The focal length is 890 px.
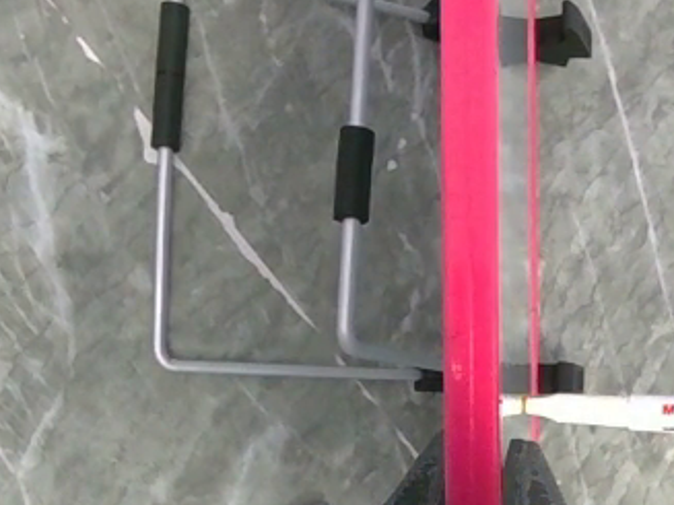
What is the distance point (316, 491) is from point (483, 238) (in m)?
0.27

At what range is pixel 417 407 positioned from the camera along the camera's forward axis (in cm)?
36.7

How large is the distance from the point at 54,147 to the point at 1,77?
27 millimetres

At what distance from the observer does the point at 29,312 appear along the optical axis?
1.071 ft

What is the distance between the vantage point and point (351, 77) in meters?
0.38

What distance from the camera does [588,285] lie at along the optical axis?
1.321 ft

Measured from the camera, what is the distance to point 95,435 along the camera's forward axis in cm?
32.8

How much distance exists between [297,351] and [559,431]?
0.415 ft

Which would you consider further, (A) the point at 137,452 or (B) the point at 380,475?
(B) the point at 380,475

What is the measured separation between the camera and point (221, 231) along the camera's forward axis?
351 mm

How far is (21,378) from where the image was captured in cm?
32.3

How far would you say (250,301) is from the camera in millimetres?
351

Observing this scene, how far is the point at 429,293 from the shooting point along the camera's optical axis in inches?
14.75

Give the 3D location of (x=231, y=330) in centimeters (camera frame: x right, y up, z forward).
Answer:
(-3.7, -3.0, 34.7)

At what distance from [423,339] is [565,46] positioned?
0.14 meters

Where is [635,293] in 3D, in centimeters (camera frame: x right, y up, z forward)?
(14.3, -1.9, 41.1)

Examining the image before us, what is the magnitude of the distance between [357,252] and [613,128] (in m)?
0.15

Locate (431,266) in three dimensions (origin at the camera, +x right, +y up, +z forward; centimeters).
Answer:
(4.1, -0.6, 37.7)

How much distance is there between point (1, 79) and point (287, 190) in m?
0.10
